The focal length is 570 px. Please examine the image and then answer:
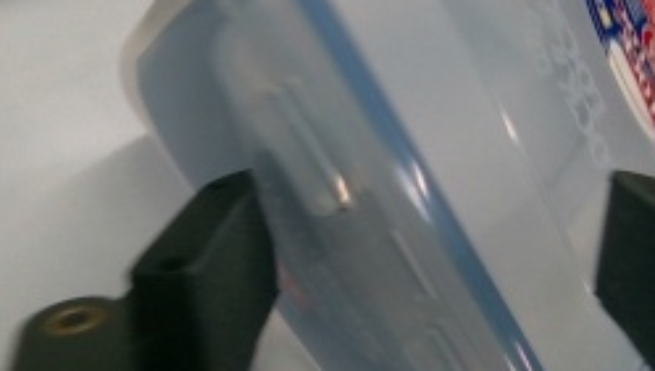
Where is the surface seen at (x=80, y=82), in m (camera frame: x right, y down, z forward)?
(-0.063, -0.026, 0.159)

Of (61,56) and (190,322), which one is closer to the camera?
(190,322)

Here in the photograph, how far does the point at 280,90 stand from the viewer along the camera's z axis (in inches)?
3.42

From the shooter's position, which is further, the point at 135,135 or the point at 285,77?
the point at 135,135

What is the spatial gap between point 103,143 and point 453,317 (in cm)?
10.6

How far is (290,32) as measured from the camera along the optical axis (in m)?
0.082

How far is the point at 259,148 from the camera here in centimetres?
9.8

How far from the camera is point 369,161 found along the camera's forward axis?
0.083 m

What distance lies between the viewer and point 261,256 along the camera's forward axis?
0.315 feet

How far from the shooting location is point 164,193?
0.506ft

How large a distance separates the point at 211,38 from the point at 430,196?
4.5 centimetres

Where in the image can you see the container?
(474,109)

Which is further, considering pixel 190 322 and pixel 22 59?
pixel 22 59

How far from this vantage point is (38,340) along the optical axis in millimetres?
69

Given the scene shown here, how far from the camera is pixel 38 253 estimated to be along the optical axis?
0.135m

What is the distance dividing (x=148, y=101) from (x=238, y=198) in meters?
0.036

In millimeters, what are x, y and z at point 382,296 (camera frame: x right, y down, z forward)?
(9, 18, 94)
